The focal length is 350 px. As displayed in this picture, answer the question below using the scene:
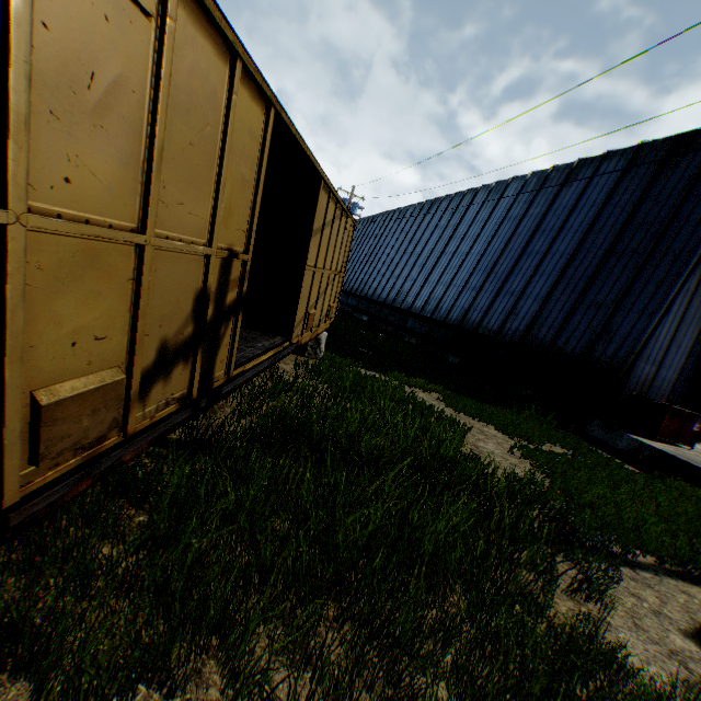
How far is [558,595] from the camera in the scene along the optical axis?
3.47m

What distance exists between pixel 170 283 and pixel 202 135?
1.18 metres

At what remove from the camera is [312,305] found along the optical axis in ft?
26.6

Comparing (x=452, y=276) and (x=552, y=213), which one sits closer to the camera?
(x=552, y=213)

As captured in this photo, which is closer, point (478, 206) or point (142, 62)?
point (142, 62)

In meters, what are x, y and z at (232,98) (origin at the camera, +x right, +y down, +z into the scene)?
(-0.99, -2.12, 2.94)

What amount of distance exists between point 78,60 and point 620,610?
5.99 m

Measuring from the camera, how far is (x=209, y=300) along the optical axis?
3381 mm

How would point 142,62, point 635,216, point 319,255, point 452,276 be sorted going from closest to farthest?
point 142,62 < point 319,255 < point 635,216 < point 452,276

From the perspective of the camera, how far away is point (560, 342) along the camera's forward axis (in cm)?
1359

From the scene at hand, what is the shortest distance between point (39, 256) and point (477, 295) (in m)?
19.4

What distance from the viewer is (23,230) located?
1596 mm

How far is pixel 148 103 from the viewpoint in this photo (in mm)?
2166

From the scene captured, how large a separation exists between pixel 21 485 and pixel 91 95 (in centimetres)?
209

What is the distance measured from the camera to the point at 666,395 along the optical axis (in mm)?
12883

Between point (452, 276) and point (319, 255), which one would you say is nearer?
point (319, 255)

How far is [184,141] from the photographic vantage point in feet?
8.43

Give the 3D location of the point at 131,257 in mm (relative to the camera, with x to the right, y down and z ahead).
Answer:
(-1460, -618, 2342)

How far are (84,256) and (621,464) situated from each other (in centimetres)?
1189

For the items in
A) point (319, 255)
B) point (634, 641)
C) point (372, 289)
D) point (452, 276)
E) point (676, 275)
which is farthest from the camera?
point (372, 289)

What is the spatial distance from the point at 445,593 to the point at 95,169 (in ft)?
12.6

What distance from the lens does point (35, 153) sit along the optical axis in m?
1.61

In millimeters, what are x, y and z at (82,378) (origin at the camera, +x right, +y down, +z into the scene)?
(-1659, 173, 2172)
